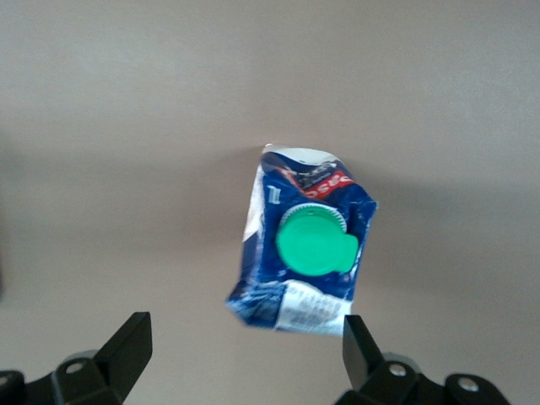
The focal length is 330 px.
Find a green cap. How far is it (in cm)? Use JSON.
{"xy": [315, 246], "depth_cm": 15.1}
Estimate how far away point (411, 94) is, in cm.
30.9
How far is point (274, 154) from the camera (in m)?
0.225
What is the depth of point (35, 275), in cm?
38.7
